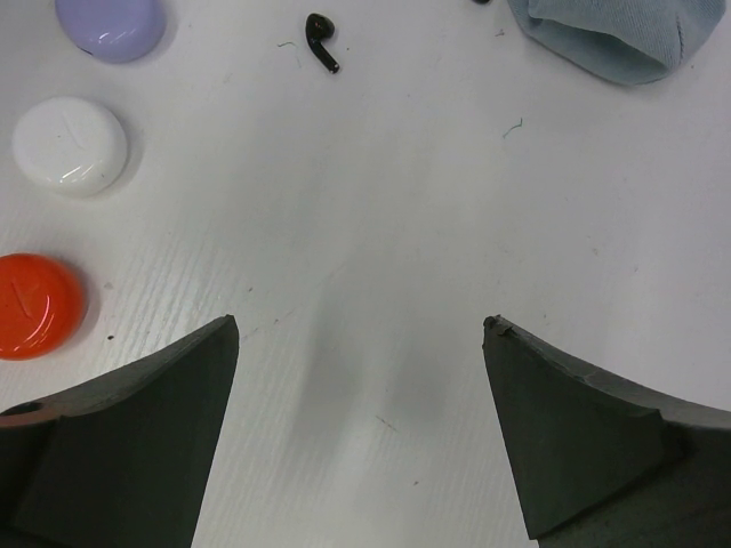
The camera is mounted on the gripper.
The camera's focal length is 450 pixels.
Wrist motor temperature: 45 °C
Relative to the camera, is the spot at pixel (146, 51) farther off than the red round case at (34, 304)? Answer: Yes.
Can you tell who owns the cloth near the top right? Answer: No, I can't tell who owns it from the photo.
How far is the black stemmed earbud at (319, 38) away from the crumpled blue denim cloth at (617, 34)? Answer: About 0.151 meters.
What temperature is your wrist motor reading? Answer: 45 °C
Compute the depth of the crumpled blue denim cloth at (617, 34) in camera coordinates. Answer: About 0.216 meters.
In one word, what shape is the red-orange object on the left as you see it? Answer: Round
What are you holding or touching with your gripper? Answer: Nothing, the gripper is empty.
